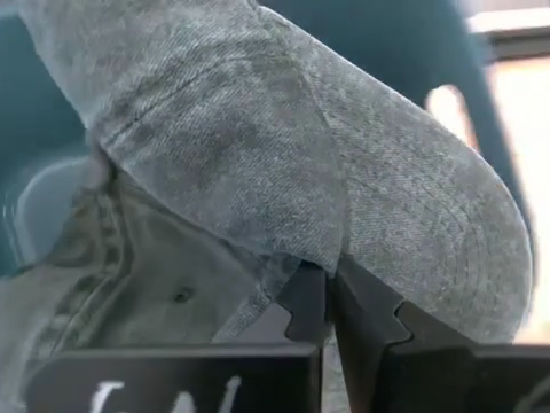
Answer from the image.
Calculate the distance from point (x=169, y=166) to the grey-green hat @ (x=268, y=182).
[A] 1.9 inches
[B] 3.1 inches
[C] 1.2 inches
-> C
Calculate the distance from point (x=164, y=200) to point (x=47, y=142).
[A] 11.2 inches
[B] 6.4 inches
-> B
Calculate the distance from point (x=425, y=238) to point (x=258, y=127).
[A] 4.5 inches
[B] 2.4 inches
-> B
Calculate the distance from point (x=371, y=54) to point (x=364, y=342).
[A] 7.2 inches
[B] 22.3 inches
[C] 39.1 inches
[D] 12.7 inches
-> A
